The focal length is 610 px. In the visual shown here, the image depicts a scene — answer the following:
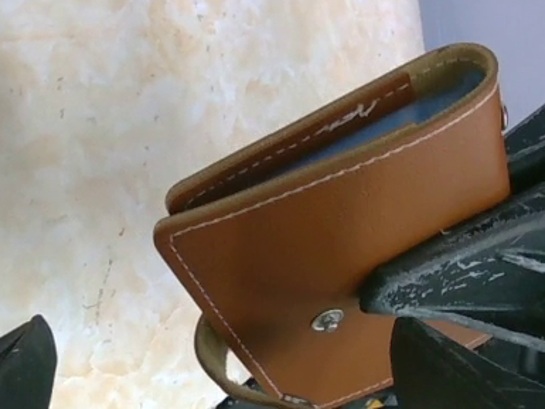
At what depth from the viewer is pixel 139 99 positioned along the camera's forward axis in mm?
321

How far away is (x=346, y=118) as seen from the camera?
131mm

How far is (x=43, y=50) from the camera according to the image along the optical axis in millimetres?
273

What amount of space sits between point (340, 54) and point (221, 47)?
156mm

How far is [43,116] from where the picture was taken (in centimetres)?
27.0

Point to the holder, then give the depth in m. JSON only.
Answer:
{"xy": [320, 232], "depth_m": 0.135}

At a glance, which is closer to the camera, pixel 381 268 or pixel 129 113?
pixel 381 268

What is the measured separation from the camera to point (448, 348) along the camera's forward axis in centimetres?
12.0

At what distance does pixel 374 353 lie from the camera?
174mm

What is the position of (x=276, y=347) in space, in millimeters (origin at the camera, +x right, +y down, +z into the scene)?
(1, 37, 158)

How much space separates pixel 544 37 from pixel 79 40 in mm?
520

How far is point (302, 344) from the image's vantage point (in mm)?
161

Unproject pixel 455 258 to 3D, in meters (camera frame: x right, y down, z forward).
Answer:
(0.043, 0.013, 0.150)

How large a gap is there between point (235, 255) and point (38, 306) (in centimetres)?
16.5

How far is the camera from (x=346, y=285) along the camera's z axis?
0.493 ft

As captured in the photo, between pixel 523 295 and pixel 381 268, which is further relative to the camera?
pixel 523 295

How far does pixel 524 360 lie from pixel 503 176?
0.294m

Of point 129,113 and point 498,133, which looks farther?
point 129,113
